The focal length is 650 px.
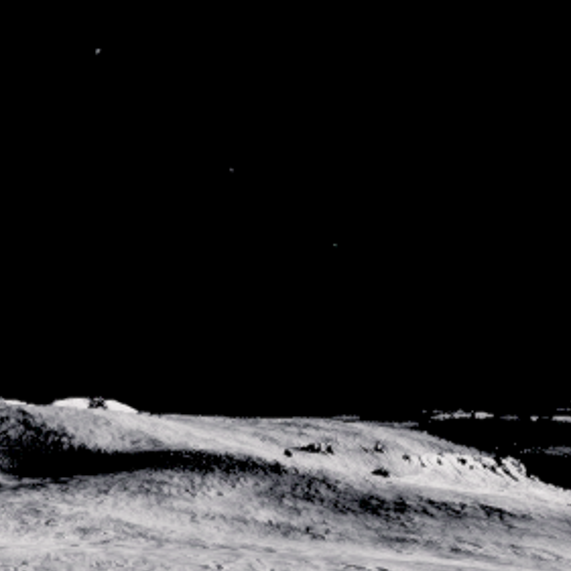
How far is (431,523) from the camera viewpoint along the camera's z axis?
56.9 meters

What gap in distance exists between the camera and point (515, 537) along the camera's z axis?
51307 mm

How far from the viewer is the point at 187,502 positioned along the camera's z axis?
63.9 m

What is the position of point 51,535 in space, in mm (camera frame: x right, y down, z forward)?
(-13599, 15417, 38858)

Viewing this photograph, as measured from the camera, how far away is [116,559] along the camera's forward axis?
69.6ft

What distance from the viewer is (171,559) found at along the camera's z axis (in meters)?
22.4

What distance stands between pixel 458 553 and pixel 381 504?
23.9 meters

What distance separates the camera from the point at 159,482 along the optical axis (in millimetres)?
74396

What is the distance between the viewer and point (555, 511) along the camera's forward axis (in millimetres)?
64220

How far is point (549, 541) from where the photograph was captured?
5011 centimetres

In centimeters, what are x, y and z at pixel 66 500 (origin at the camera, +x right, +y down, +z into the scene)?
(-1918, 2014, 5874)

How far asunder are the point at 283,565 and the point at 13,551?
29.3ft

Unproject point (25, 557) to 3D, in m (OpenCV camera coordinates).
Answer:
(-8.04, 8.87, 20.60)

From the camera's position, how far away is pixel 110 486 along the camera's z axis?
7071 centimetres
